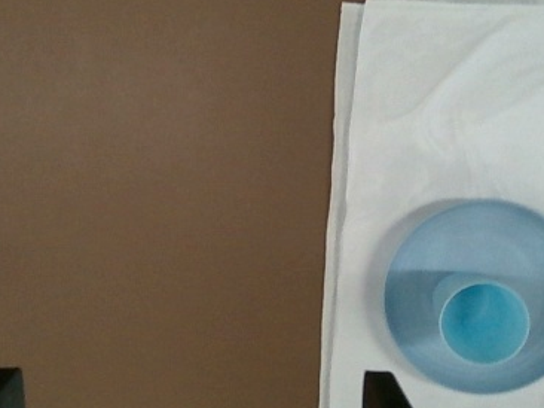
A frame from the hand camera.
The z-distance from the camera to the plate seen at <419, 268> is 23.3 inches.
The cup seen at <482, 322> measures 3.3 inches across.
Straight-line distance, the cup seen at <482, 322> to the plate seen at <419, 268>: 3.0 inches.
